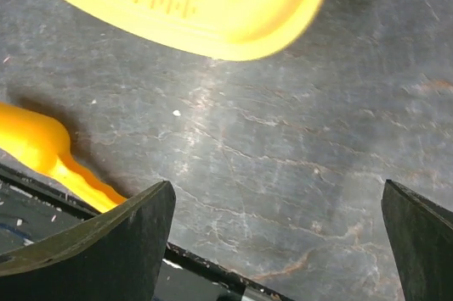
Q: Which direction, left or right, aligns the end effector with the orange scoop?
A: left
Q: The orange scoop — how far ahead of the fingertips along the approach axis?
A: approximately 6.6in
